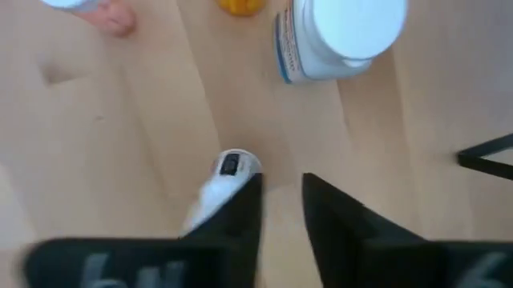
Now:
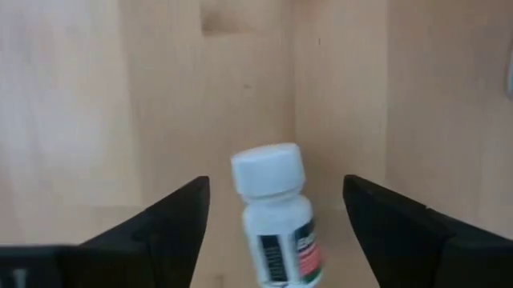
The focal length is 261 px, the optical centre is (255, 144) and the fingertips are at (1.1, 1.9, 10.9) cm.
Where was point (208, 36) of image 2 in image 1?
[53, 84]
